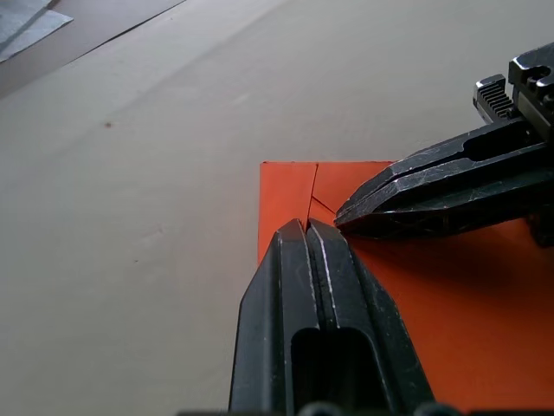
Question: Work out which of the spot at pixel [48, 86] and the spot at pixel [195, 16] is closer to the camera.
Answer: the spot at pixel [48, 86]

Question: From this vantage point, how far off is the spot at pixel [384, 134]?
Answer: 15.9 cm

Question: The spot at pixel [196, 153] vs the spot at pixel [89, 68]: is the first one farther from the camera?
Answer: nope

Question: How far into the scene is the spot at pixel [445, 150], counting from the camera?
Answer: 10.8 cm

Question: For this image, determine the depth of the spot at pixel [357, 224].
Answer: 11.4 cm

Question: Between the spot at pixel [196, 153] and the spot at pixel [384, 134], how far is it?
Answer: 8.8 cm

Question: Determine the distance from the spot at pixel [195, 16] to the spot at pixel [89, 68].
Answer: 7.7 cm

